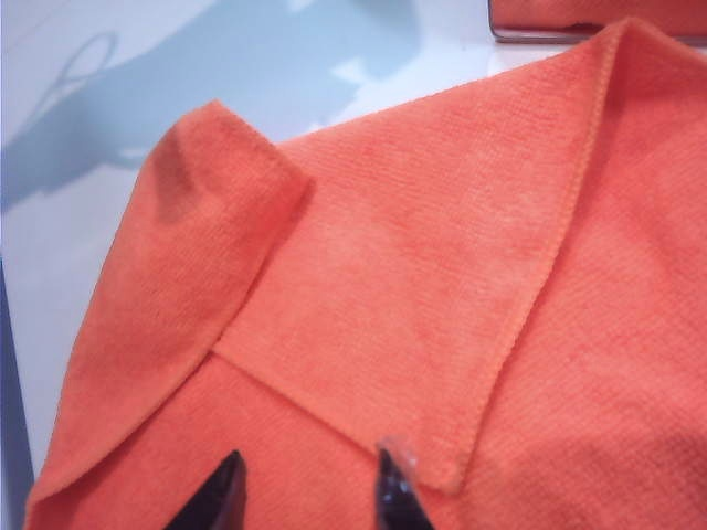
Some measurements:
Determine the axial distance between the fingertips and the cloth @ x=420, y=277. 8.0 centimetres.
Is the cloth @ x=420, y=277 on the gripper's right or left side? Right.
